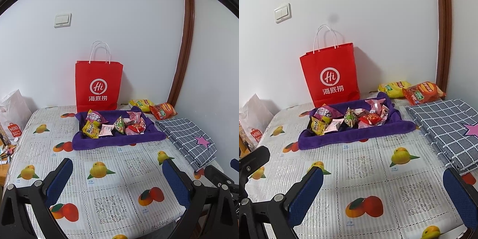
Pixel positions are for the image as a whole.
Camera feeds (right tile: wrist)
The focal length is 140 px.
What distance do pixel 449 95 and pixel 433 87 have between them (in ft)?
0.68

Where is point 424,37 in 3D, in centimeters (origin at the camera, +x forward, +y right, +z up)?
(59.0, 32.4, 44.4)

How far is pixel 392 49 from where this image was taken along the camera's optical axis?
63.8cm

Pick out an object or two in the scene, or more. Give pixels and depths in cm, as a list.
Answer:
- orange-red chip bag (423,92): 56.7 cm
- purple cloth tray (334,140): 44.5 cm
- red paper bag (332,74): 57.6 cm
- yellow chip bag (396,88): 64.0 cm

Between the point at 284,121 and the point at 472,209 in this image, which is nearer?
the point at 472,209

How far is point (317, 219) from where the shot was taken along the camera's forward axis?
0.25m

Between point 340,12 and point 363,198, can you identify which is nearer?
point 363,198

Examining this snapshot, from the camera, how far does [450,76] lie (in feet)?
2.10

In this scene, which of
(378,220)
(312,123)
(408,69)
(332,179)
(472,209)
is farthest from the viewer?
(408,69)

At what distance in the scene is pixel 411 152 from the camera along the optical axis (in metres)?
0.37

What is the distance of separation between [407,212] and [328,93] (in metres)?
0.56

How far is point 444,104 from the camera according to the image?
496 mm

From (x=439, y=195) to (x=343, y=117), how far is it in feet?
1.45

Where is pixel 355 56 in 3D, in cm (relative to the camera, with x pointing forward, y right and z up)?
(65.4, -2.4, 30.8)

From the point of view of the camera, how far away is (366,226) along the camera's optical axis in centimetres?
22.6

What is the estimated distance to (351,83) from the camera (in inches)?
24.07

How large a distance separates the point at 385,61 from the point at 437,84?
0.36 meters

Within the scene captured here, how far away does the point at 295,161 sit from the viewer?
41.4 centimetres
